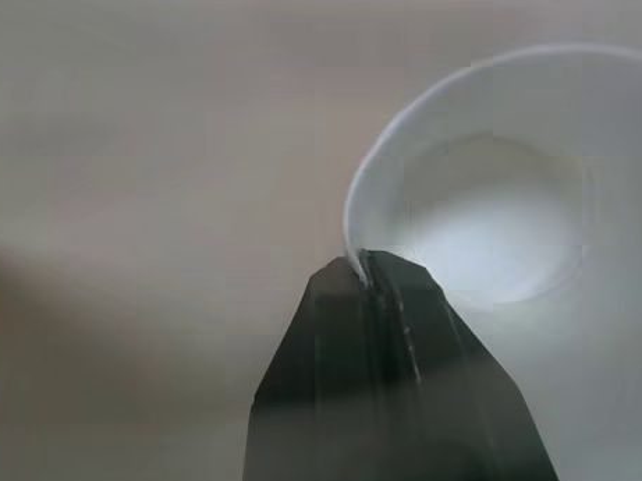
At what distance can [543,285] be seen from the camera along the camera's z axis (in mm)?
134

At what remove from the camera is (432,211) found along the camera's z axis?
129 mm

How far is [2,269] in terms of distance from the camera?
142 millimetres

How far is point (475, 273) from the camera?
0.438ft

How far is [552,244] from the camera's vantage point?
13.4 centimetres

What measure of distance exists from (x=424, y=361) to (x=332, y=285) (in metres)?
0.020

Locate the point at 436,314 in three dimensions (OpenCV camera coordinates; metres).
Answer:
(0.015, 0.010, 0.072)

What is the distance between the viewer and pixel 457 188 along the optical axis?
12.9cm

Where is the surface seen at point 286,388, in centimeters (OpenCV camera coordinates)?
(-0.4, 1.7, 6.5)

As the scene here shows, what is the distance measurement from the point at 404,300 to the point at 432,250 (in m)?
0.058

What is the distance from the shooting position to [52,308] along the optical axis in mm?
148

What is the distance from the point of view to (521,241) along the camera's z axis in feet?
0.438

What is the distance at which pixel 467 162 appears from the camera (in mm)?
128

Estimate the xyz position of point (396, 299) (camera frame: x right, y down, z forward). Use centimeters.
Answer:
(1.0, 0.8, 7.6)
